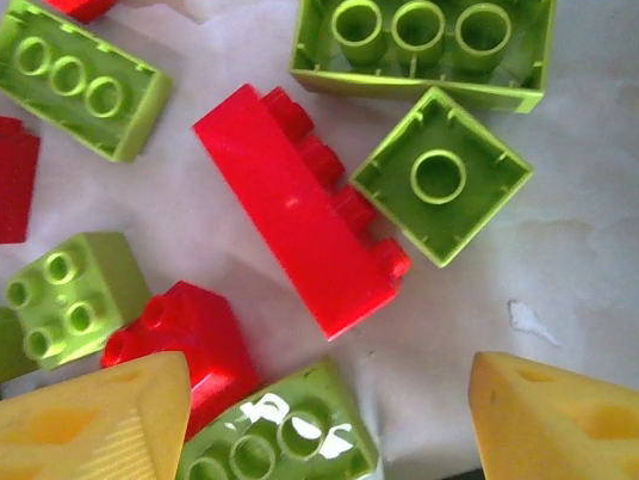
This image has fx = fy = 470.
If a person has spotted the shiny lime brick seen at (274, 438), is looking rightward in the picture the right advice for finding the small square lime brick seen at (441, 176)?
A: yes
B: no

A

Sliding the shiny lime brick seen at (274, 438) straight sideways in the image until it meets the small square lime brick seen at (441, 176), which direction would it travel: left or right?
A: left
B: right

B

